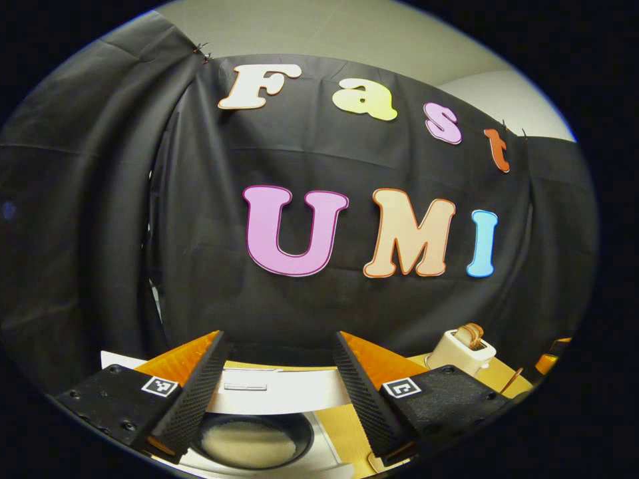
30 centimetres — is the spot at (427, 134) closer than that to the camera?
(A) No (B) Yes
A
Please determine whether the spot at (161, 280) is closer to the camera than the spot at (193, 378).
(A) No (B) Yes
A
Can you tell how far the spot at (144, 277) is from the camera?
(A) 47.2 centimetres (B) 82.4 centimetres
A
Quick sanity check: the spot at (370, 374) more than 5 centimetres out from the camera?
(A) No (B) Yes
B
